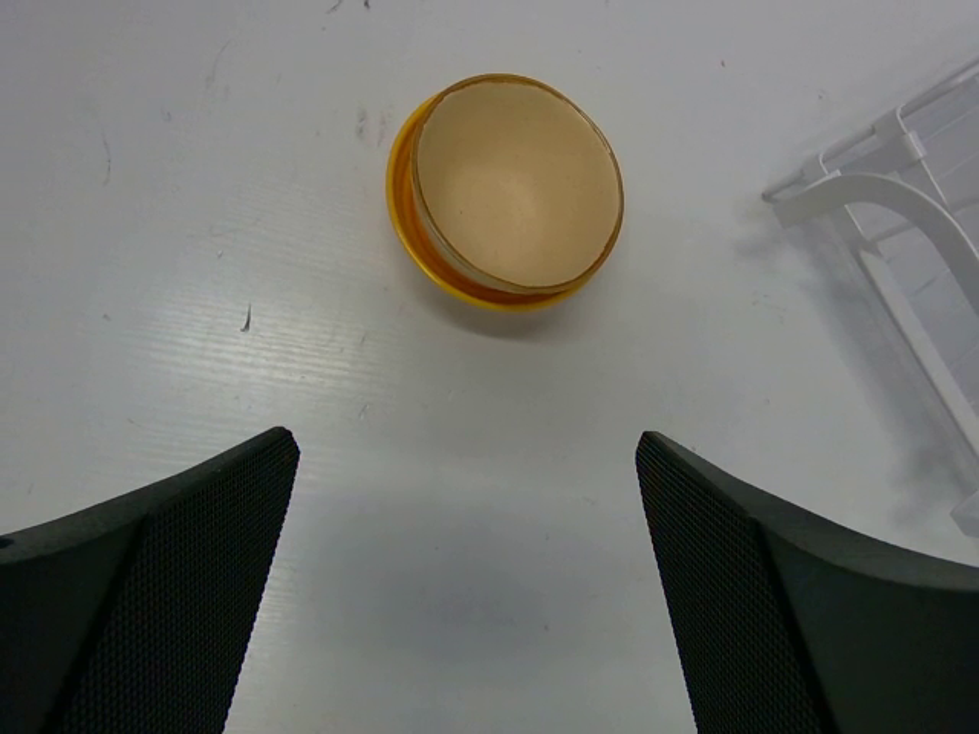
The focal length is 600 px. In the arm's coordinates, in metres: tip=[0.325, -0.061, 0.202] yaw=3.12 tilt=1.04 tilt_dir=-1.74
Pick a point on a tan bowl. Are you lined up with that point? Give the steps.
Tan bowl: at (517, 184)
Going straight down, the gripper lands at: (392, 447)
Offset right in the picture ≈ 0.065 m
Offset up in the picture ≈ 0.151 m
Picture right, in the arm's axes = (cos(yaw), sin(yaw)) = (cos(3.12), sin(3.12)) = (-1.000, 0.022)
Picture up, in the arm's axes = (-sin(yaw), cos(yaw)) = (-0.022, -1.000)
Move = offset right × picture right + offset up × picture up = 0.065 × (-1.000, 0.022) + 0.151 × (-0.022, -1.000) = (-0.068, -0.150) m
New position = tip + move = (0.325, -0.061) + (-0.068, -0.150) = (0.257, -0.211) m
Length of the move = √((-0.068)² + (-0.150)²) = 0.165 m
Lined up (within 0.02 m)? 0.165 ≥ 0.02, so no
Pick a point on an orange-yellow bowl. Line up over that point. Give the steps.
Orange-yellow bowl: at (403, 213)
Going straight down, the gripper lands at: (392, 447)
Offset right in the picture ≈ -0.003 m
Offset up in the picture ≈ 0.115 m
Picture right, in the arm's axes = (cos(yaw), sin(yaw)) = (cos(3.12), sin(3.12)) = (-1.000, 0.022)
Picture up, in the arm's axes = (-sin(yaw), cos(yaw)) = (-0.022, -1.000)
Move = offset right × picture right + offset up × picture up = -0.003 × (-1.000, 0.022) + 0.115 × (-0.022, -1.000) = (0.000, -0.115) m
New position = tip + move = (0.325, -0.061) + (0.000, -0.115) = (0.325, -0.176) m
Length of the move = √(0.000² + (-0.115)²) = 0.115 m
Lined up already (within 0.02 m)? 0.115 ≥ 0.02, so no
